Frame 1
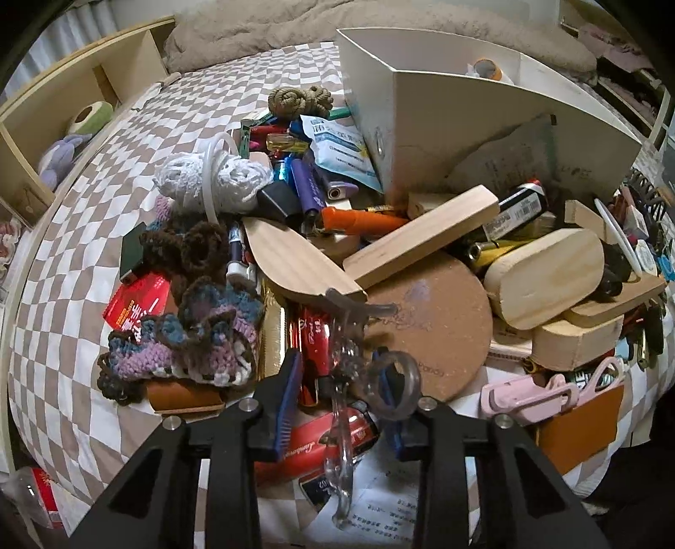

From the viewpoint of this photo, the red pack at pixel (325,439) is 10.6 cm away.
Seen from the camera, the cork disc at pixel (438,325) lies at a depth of 12.5 cm.
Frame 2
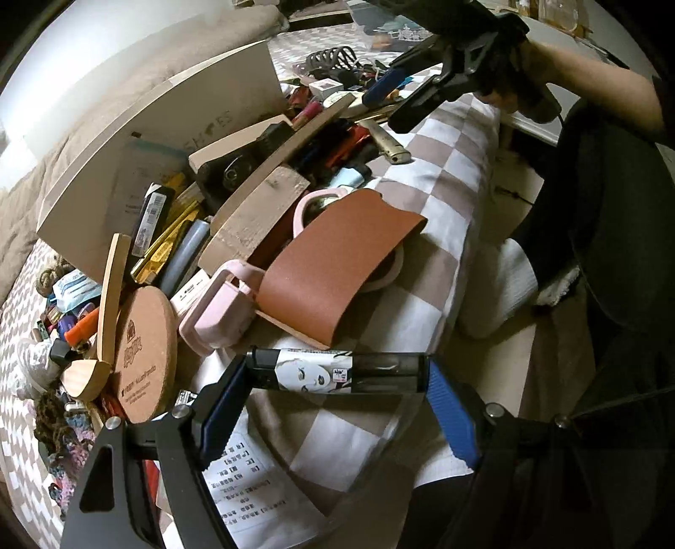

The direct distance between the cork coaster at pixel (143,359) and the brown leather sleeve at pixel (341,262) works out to 13.4 cm.
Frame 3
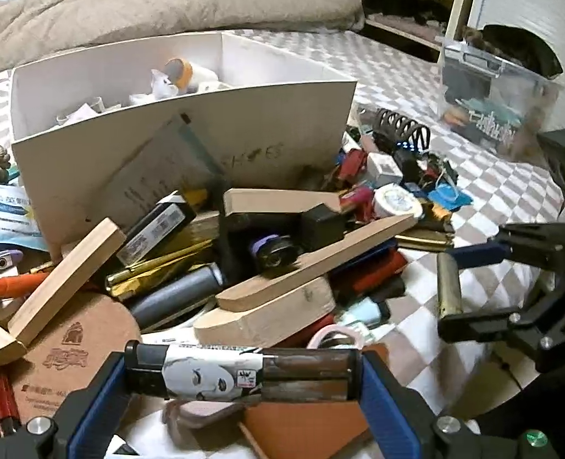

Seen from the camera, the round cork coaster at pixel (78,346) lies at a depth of 15.5 cm.
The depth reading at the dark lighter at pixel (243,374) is 10.0 cm.
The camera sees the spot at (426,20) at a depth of 127.4 cm.
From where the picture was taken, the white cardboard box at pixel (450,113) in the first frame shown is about 11.0 cm away.
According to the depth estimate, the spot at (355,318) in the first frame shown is 12.1 cm from the camera.
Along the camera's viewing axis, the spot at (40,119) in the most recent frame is 33.8 cm out.
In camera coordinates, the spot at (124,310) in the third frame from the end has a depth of 15.2 cm.
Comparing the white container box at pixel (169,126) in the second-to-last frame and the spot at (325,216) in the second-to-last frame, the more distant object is the white container box at pixel (169,126) in the second-to-last frame.
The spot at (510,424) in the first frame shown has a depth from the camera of 6.1 cm.
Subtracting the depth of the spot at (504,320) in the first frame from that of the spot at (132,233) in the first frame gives 7.1 cm.
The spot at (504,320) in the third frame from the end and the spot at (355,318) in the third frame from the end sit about 7.9 cm from each other.
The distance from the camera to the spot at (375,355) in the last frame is 10.7 cm.
